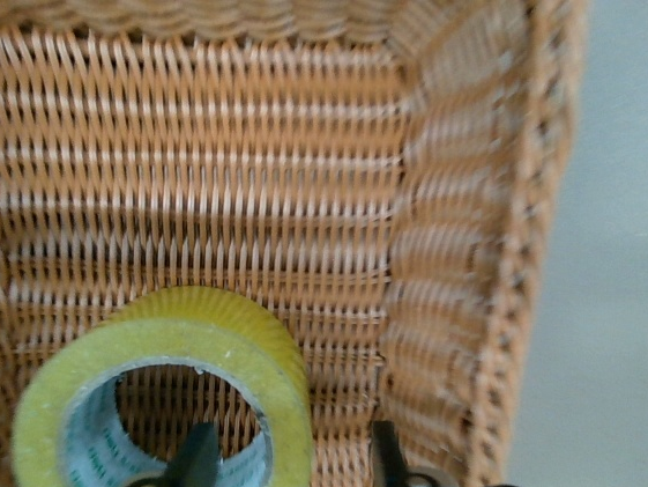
### how far to the tape from the fingertips
[a] 15.5 cm
[b] 4.8 cm
[c] 8.6 cm
[c] 8.6 cm

### The basket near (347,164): how far in front of the fingers, along the direction the hand points?
[a] 1.7 cm
[b] 3.3 cm
[b] 3.3 cm

### The gripper must shift which way to line up with the basket, left or right?
[a] right
[b] left
[a] right

### My hand camera: how far up or down to the basket from my aim?
[a] down by 10.4 cm
[b] up by 10.4 cm
[b] up by 10.4 cm

